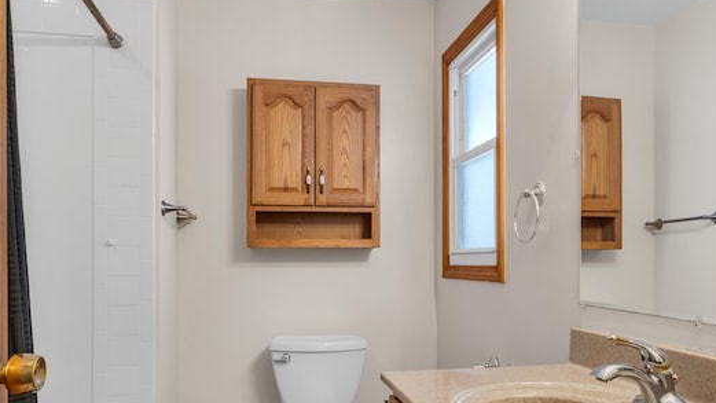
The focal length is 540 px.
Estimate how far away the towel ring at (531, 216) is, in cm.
172.8
